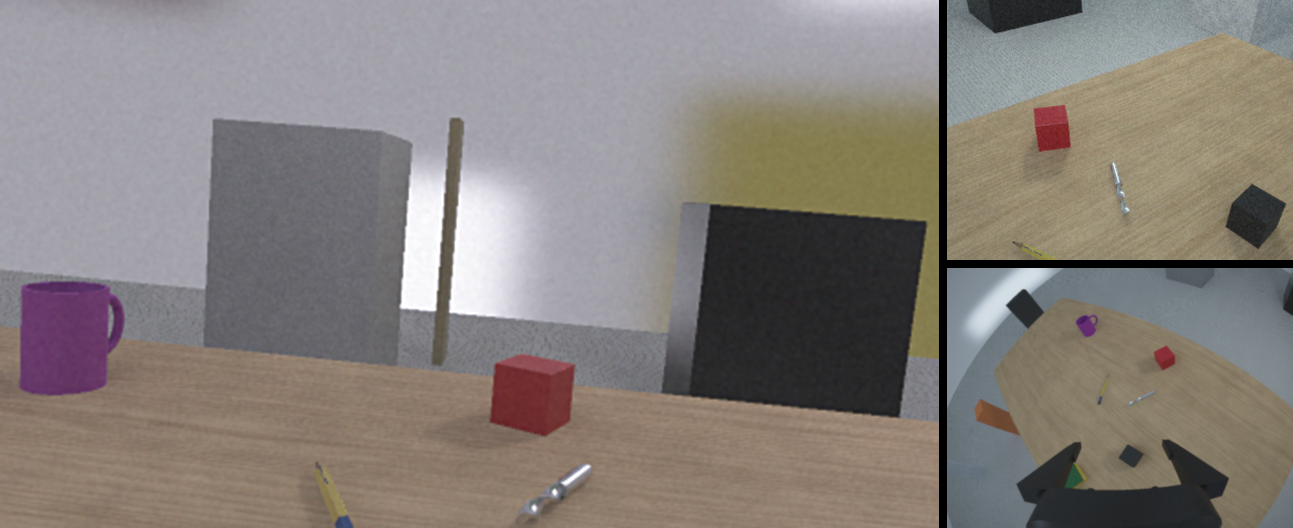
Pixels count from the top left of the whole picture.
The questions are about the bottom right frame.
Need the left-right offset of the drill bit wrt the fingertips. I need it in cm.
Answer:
right 7.3 centimeters
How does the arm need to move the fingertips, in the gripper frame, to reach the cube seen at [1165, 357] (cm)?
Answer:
right 15.2 centimeters, up 10.4 centimeters, forward 39.3 centimeters
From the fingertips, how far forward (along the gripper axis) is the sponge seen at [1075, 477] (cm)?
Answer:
26.5 centimeters
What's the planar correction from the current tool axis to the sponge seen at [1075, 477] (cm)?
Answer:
left 14.7 centimeters, down 27.6 centimeters
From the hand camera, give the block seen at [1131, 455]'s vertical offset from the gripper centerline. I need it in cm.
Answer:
down 17.2 centimeters
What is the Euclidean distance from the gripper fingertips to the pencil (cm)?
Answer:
44.6 centimeters
